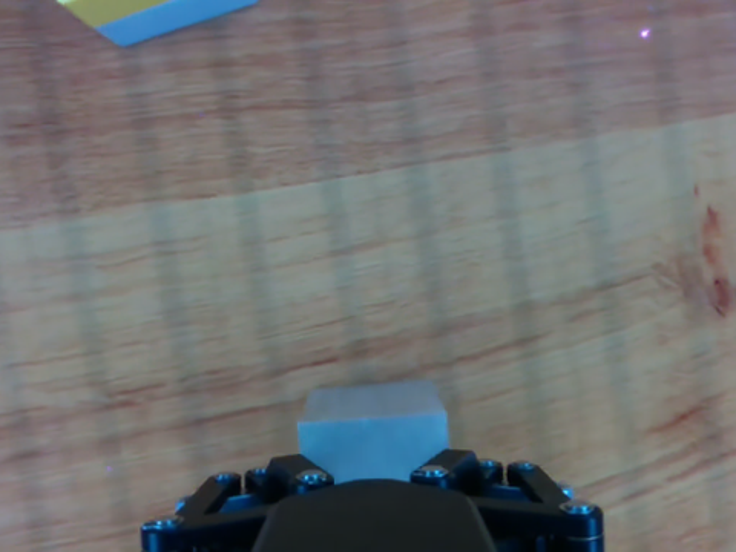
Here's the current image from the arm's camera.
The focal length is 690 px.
Prompt: how far apart the spot at pixel (x=612, y=503) and the spot at pixel (x=143, y=404)
I need it in inches. Format: JSON
Response: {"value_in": 9.0}

Prompt: I'd like the distance from the camera to the spot at pixel (x=408, y=313). I need it in inches. Format: JSON
Response: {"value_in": 12.8}

Prompt: what is distance of the spot at pixel (x=11, y=249) to the camera
I need it in inches. Format: JSON
Response: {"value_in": 12.7}

Prompt: does the camera sit more than 20 inches from the spot at pixel (x=143, y=404)
Format: JSON
Response: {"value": false}

